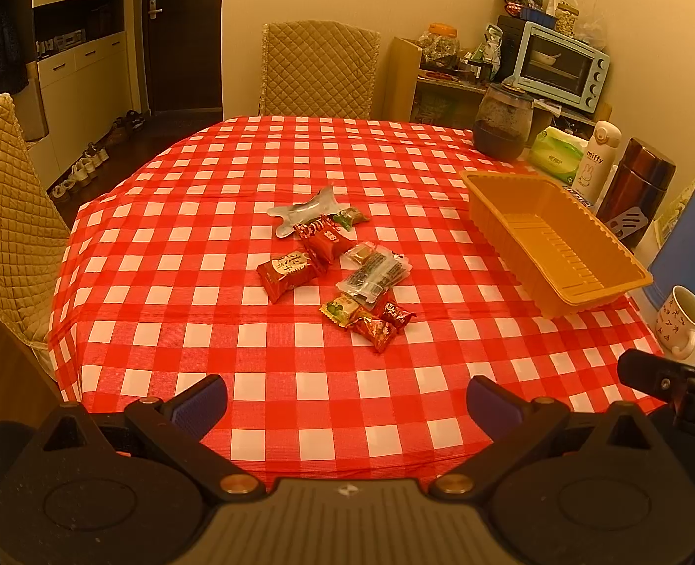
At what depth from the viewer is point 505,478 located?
0.189 ft

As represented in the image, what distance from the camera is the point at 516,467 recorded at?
0.064 meters

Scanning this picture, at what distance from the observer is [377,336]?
34.7cm

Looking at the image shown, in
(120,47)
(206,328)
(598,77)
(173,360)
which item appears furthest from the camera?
(120,47)

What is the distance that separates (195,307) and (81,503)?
1.104 feet

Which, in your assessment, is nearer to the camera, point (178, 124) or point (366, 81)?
point (366, 81)

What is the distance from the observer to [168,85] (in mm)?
2637

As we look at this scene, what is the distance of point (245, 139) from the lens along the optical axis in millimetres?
666

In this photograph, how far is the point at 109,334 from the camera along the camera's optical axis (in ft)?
1.048

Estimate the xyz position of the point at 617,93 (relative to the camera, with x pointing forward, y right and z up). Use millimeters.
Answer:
(1074, 1125, 796)

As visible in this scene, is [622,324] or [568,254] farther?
[568,254]

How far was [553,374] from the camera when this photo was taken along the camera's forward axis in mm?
342

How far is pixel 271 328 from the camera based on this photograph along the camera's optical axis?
1.155ft

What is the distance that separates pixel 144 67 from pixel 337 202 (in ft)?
10.338

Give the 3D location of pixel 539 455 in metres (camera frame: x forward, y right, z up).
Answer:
(0.071, 0.045, -0.040)

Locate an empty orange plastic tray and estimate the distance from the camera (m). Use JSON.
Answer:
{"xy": [552, 246], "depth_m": 0.519}

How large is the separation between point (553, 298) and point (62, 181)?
8.558 feet

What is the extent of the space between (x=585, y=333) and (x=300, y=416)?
355 millimetres
